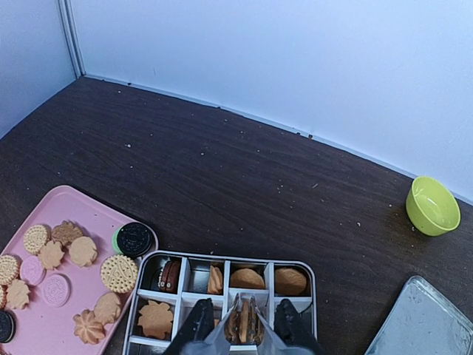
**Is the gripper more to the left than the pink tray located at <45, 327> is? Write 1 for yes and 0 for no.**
0

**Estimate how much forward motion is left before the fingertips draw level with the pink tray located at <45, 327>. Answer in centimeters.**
Estimated 4.8 centimeters.

